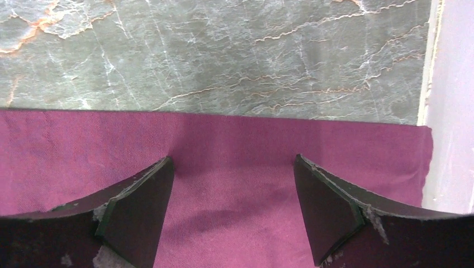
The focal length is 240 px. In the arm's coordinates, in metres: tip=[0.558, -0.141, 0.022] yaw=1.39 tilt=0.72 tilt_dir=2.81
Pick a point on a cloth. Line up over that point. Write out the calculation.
Cloth: at (73, 152)
Spot straight below the gripper: (231, 158)
Gap right in the image ≈ -0.096 m
Gap up in the image ≈ 0.008 m
Image right, in the arm's axes = (cos(yaw), sin(yaw)) = (cos(1.39), sin(1.39)) = (0.180, 0.984)
Image up, in the arm's axes = (-sin(yaw), cos(yaw)) = (-0.984, 0.180)
Move = gap right × image right + gap up × image up = -0.096 × (0.180, 0.984) + 0.008 × (-0.984, 0.180) = (-0.025, -0.093) m
Goal = tip + move = (0.558, -0.141) + (-0.025, -0.093) = (0.533, -0.234) m
Distance to move = √((-0.025)² + (-0.093)²) = 0.096 m
Lined up to begin with (within 0.02 m)? 0.096 ≥ 0.02, so no
